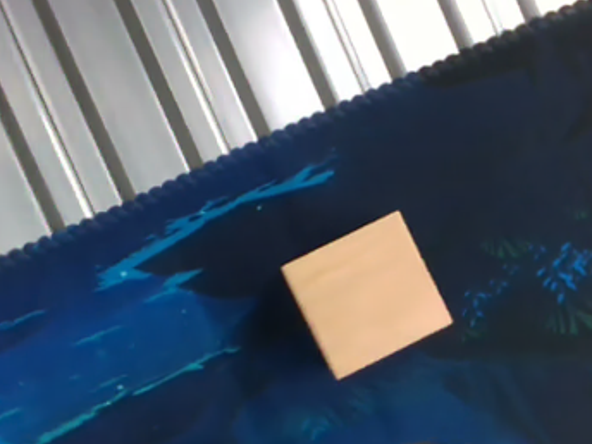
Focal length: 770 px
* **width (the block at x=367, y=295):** 6.2 cm
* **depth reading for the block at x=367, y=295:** 36.1 cm
